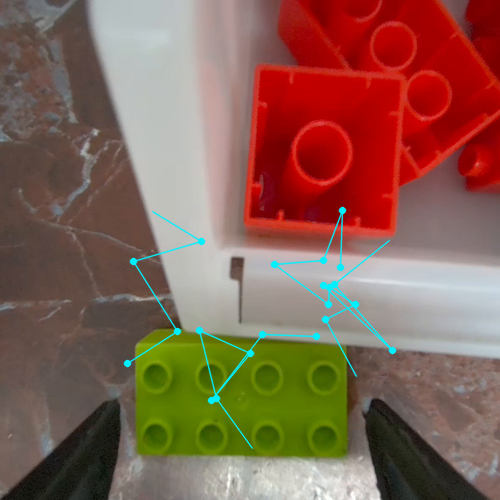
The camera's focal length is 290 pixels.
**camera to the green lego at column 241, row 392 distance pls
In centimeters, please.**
8.5 cm.

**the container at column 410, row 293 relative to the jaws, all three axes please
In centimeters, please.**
Right: 3.6 cm, up: 5.4 cm and back: 1.1 cm.

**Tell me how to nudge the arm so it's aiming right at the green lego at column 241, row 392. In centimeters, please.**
Right: 0.0 cm and up: 1.6 cm.

